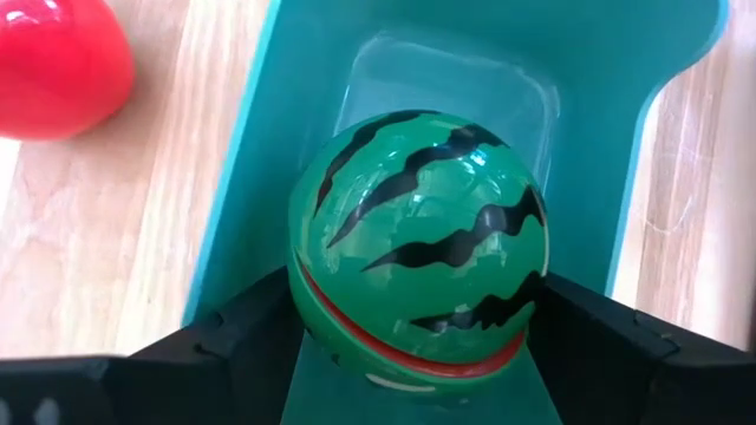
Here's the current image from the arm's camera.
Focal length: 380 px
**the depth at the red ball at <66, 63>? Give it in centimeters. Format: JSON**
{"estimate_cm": 10.3}

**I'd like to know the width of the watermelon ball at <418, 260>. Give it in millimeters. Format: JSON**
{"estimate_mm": 51}

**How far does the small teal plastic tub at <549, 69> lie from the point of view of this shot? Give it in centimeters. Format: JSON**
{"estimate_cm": 13.8}

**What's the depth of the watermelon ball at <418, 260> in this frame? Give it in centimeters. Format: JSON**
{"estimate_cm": 6.6}

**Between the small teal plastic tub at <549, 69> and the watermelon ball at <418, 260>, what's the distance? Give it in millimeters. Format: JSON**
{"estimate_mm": 109}

